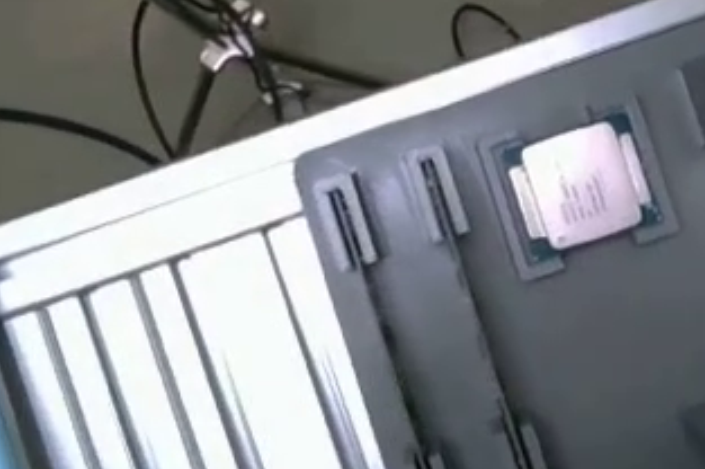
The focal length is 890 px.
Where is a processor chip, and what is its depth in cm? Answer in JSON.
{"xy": [579, 186], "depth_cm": 33.7}
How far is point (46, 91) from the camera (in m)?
1.208
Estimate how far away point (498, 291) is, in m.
0.347
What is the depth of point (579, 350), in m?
0.347
